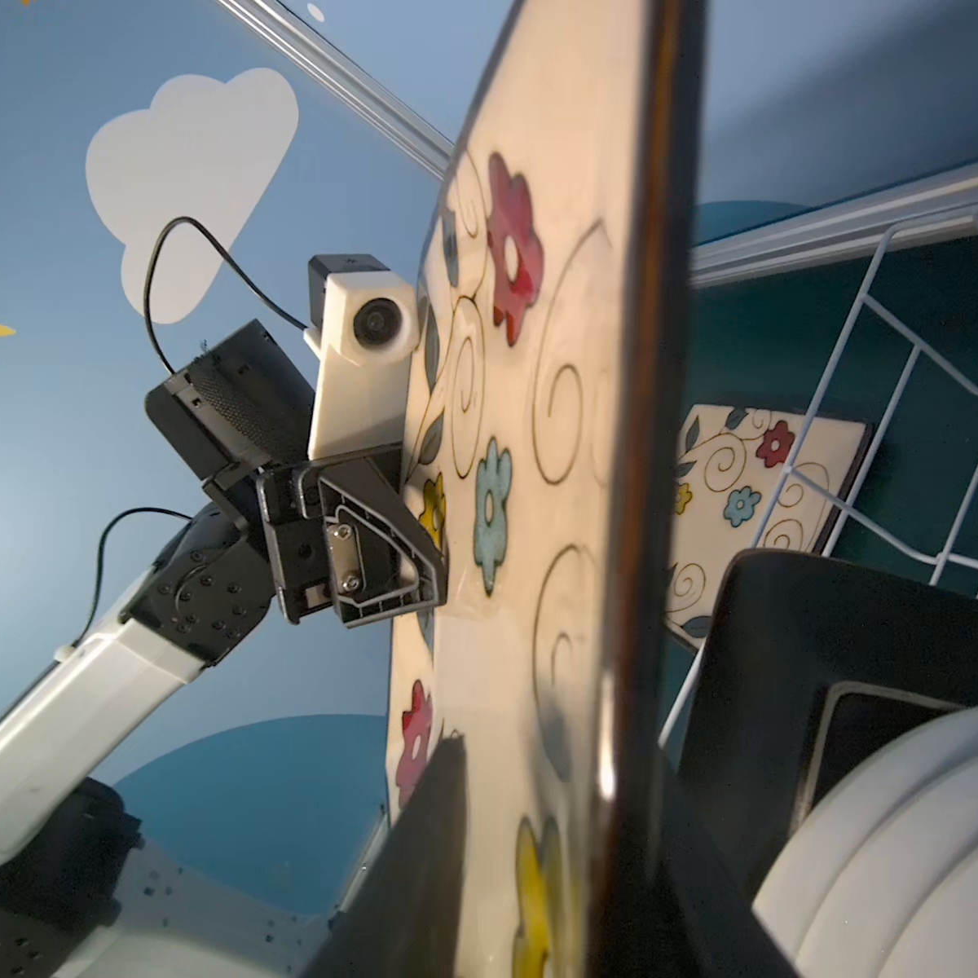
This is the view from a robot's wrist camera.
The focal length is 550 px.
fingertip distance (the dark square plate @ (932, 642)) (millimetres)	163
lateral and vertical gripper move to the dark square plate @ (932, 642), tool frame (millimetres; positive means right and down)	[135, 47]
